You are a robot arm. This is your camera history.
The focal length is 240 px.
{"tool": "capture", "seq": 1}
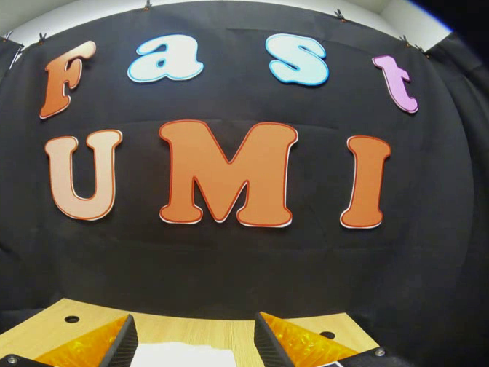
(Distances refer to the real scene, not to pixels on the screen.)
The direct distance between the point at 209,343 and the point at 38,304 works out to 638 mm.
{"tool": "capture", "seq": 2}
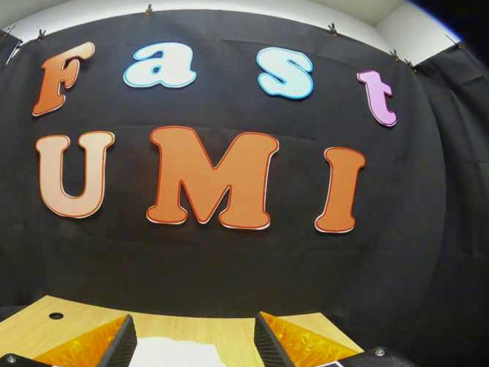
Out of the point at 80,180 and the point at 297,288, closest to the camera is the point at 80,180.
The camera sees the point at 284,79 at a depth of 659 mm.
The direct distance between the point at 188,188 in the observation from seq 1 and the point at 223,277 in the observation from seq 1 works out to 298 mm.
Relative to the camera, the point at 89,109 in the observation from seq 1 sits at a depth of 550 mm.
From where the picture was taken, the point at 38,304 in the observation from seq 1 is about 469 mm away.
